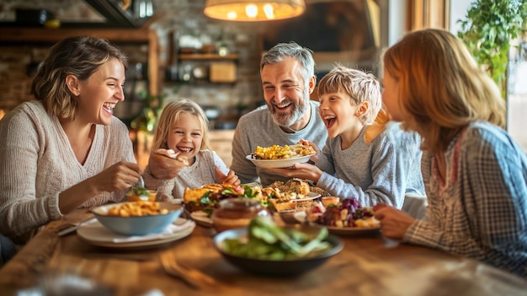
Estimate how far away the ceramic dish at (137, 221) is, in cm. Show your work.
Edge pixels: (92, 210), (183, 210)
Actual size ≈ 24.9 cm
Apparent size = 183 − 92 = 91 px
Focal length ≈ 530 px
Depth = focal length × actual size ÷ apparent size = 530 × 24.9 ÷ 91 = 145.0 cm
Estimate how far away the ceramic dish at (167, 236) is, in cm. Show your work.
Edge pixels: (76, 232), (193, 230)
Actual size ≈ 32.8 cm
Apparent size = √((193 − 76)² + (232 − 230)²) = 117 px
Depth = focal length × actual size ÷ apparent size = 530 × 32.8 ÷ 117 = 148.6 cm
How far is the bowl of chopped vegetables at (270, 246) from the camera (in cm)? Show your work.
Edge pixels: (216, 234), (331, 256)
Actual size ≈ 26.1 cm
Apparent size = √((331 − 216)² + (256 − 234)²) = 117 px
Depth = focal length × actual size ÷ apparent size = 530 × 26.1 ÷ 117 = 118.2 cm
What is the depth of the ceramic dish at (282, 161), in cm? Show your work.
Edge pixels: (246, 158), (309, 159)
Actual size ≈ 27.9 cm
Apparent size = √((309 − 246)² + (159 − 158)²) = 63 px
Depth = focal length × actual size ÷ apparent size = 530 × 27.9 ÷ 63 = 234.7 cm
